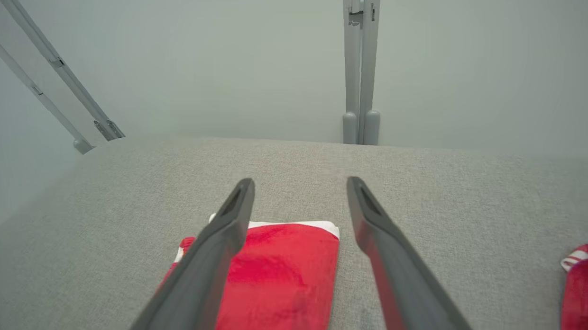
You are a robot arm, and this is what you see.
1. Of the two, the spot at pixel (357,296) and the spot at pixel (344,244), which one is farther back?
spot at pixel (344,244)
2. How much farther from the viewer is the spot at pixel (112,100) than the spot at pixel (233,22) (cm)? Leave out the unit.
25.6
3. Give the depth of the spot at pixel (44,255) relative to the camera. Measure in cm. Leave out the unit.
30.4
4. how far away is the spot at pixel (233,22) from the spot at pixel (357,296)
Measure in cm. Leave out the unit.
62.1
5. depth of the spot at pixel (542,21)
Measure in cm. Leave out the unit.
41.4
